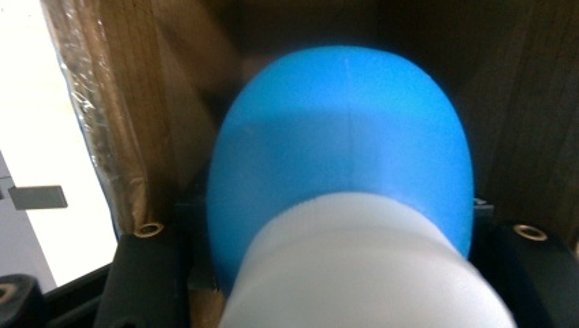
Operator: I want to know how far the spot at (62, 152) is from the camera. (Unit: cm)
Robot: Roughly 24.7 centimetres
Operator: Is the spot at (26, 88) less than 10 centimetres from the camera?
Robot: No
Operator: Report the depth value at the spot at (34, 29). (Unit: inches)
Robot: Roughly 8.4 inches
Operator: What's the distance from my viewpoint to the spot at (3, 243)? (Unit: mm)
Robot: Roughly 284 millimetres
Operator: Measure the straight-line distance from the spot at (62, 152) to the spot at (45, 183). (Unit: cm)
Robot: Roughly 3.7 centimetres
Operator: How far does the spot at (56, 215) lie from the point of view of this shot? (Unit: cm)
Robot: Roughly 26.8 centimetres
